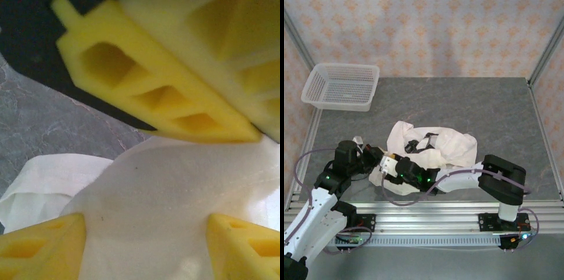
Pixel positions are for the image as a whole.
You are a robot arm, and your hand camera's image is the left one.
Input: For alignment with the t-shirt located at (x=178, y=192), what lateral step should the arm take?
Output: 0.011 metres right
